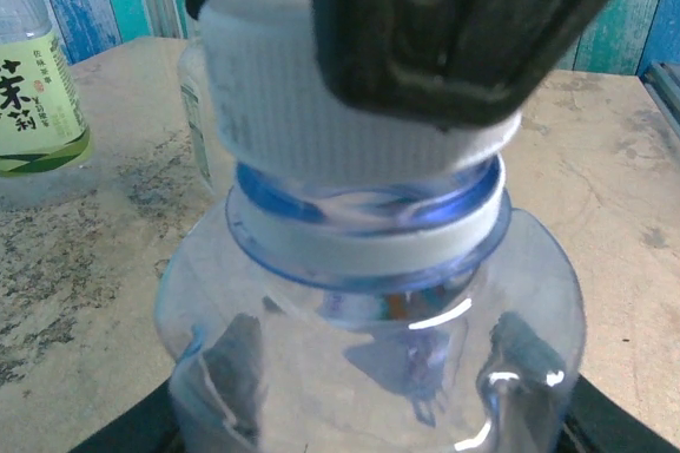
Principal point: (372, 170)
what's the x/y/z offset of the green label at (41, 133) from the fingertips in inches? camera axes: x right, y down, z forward (-8.7, -2.3, 8.1)
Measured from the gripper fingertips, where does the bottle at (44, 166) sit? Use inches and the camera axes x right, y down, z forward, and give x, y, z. (-8.9, -1.4, 8.5)
